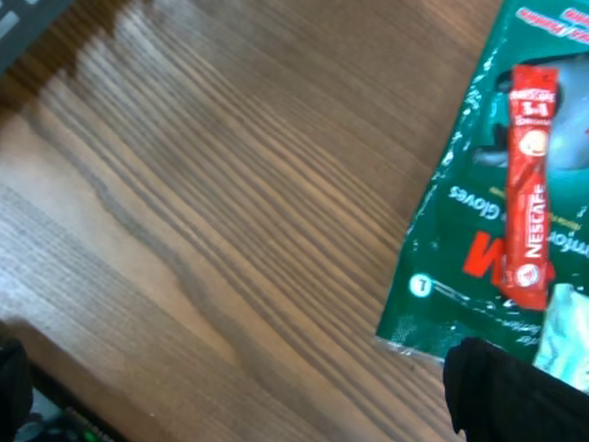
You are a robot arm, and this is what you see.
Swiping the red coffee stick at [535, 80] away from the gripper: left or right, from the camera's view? Right
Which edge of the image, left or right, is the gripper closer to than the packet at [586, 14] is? Left
